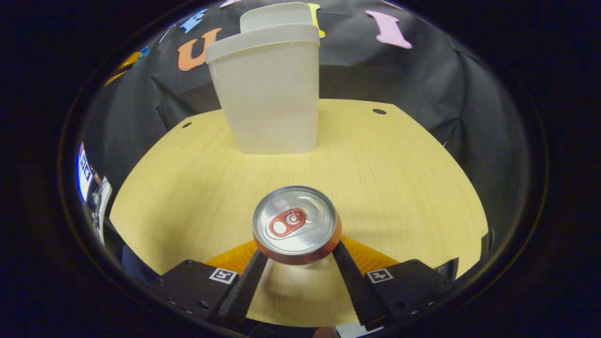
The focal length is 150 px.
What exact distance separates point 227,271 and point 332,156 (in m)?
0.272

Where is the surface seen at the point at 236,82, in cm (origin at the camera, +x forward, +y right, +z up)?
(18.3, -10.5, 16.8)

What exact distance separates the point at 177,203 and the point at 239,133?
0.699ft

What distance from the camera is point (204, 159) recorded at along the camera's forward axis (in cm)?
31.6

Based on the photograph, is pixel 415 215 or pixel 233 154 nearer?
pixel 415 215

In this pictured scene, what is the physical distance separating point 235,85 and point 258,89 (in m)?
0.042

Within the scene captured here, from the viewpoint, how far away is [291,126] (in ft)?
0.845

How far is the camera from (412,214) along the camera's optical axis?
182mm

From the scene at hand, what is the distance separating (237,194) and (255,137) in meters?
0.130

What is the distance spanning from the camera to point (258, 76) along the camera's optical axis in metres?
0.177

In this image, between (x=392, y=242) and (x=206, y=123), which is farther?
(x=206, y=123)

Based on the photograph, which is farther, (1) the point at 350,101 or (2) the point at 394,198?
(1) the point at 350,101

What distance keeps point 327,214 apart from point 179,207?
0.290 meters

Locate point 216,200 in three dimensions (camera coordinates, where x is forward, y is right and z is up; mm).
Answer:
(229, -149, -53)

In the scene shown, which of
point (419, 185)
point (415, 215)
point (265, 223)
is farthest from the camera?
point (419, 185)

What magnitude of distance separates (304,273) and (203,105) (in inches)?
34.52

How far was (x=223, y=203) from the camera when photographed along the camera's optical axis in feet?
0.738

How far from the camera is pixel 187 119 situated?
59.1 cm

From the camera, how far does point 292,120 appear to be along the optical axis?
0.248 m

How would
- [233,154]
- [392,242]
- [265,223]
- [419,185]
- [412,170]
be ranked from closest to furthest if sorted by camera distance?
[265,223], [392,242], [419,185], [412,170], [233,154]

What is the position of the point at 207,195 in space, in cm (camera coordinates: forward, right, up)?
(23.8, -17.6, -4.5)

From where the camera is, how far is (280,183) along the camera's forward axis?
25.1 centimetres

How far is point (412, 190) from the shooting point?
0.703ft
